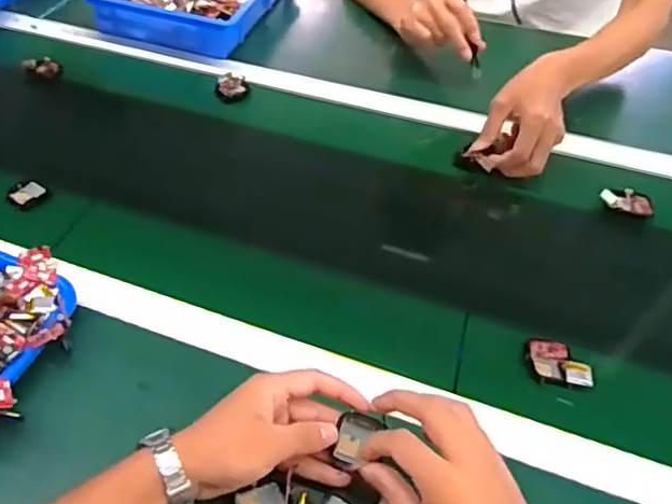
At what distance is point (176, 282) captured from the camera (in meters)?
0.640

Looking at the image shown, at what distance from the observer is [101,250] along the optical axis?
0.628m

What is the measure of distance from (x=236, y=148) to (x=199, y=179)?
0.067m

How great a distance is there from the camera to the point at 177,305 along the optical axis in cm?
61.9

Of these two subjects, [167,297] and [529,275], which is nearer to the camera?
[167,297]

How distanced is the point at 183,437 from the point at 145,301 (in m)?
0.203

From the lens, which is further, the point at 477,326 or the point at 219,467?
the point at 477,326

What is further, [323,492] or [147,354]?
[147,354]

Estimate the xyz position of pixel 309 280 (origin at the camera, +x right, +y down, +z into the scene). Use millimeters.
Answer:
(-32, 29, 654)

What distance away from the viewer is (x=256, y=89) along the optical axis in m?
0.834

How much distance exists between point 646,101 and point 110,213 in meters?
1.078

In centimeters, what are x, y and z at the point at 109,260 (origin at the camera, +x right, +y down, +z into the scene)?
(-23.8, 0.9, 62.9)

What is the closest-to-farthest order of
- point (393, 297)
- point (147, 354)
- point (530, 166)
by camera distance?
point (147, 354)
point (393, 297)
point (530, 166)

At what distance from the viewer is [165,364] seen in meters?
0.582

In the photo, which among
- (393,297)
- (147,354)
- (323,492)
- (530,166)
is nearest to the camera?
(323,492)

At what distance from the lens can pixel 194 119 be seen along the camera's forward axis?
81.2 cm

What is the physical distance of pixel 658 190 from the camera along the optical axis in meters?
0.892

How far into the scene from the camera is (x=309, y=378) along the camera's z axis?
0.469m

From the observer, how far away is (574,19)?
111.3cm

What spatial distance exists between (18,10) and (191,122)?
14.92 inches

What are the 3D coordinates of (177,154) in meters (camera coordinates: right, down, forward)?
(-0.209, -0.126, 0.794)

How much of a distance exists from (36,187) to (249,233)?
29.9 cm

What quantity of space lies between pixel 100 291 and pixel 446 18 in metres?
0.577
